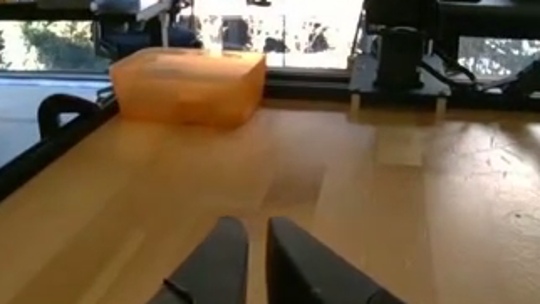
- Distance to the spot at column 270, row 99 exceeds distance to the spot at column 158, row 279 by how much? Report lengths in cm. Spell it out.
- Forty-one centimetres.
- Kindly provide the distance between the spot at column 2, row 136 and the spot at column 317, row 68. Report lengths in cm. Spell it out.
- Two hundred sixty-seven centimetres.
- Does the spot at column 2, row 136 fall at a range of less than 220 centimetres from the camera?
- No.
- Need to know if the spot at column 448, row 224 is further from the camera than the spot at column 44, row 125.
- No.
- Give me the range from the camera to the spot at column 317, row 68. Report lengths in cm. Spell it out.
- Eighty-seven centimetres.
